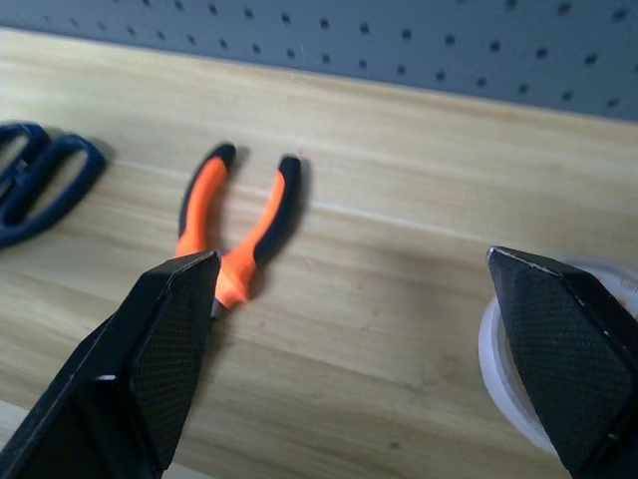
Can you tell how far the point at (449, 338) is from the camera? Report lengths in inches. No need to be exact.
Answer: Looks like 7 inches.
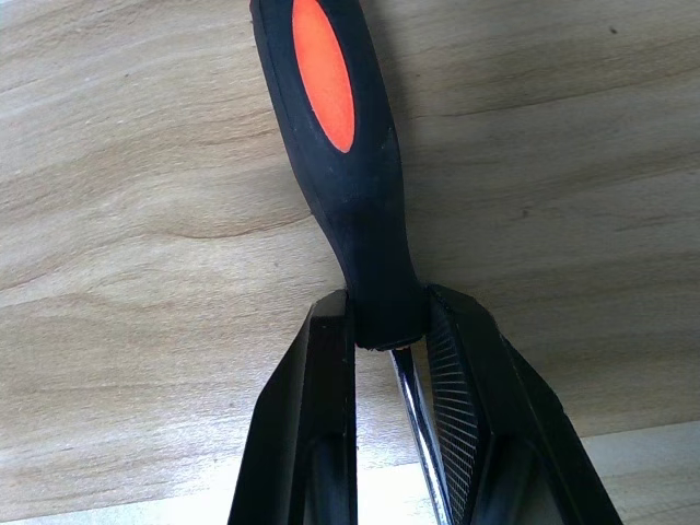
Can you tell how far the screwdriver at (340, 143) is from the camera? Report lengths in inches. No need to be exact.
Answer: Looks like 3 inches.
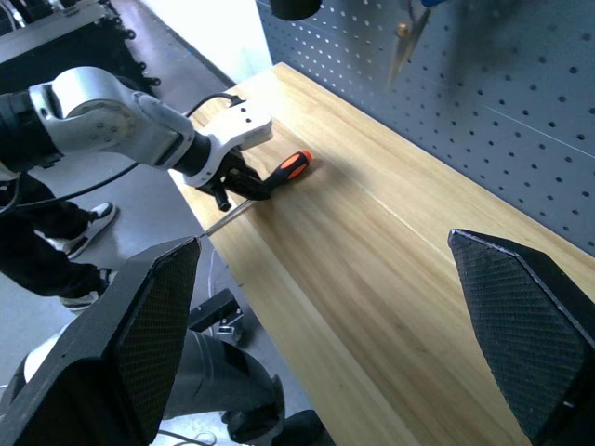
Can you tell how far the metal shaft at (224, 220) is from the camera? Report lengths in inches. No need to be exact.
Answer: Looks like 19 inches.
